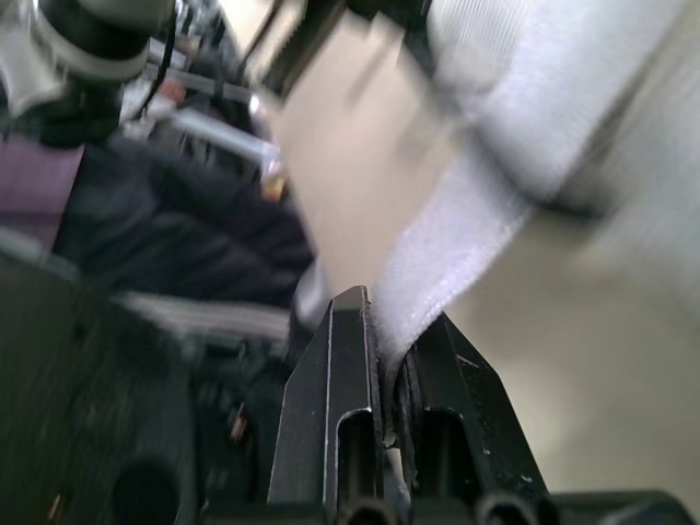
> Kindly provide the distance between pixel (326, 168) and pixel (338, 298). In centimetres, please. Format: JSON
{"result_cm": 13.8}
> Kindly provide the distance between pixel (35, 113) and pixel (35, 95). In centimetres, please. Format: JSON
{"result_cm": 1.2}
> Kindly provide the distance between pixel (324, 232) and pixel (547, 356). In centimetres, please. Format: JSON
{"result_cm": 11.5}
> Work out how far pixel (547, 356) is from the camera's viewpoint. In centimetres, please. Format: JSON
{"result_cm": 12.1}
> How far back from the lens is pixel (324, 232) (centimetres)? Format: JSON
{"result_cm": 20.3}
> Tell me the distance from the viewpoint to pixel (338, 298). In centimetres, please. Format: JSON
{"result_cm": 8.5}
